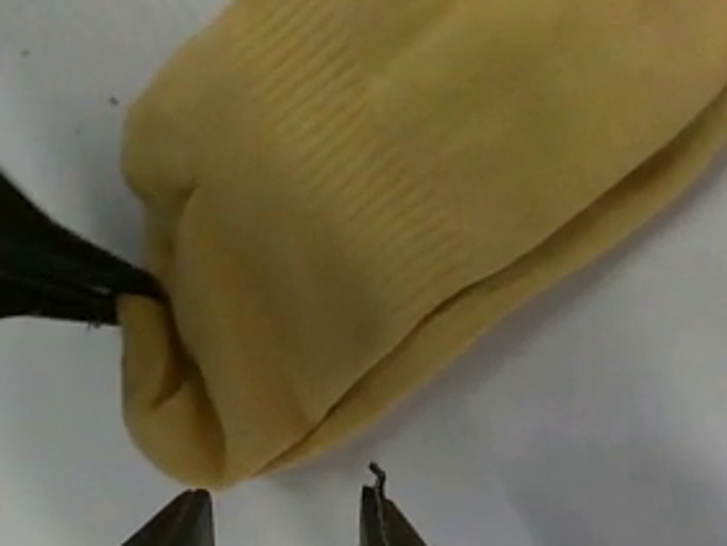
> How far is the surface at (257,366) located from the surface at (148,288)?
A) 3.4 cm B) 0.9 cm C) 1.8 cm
A)
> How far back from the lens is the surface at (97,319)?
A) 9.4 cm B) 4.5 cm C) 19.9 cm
C)
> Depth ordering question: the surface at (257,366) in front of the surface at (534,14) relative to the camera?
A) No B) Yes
A)
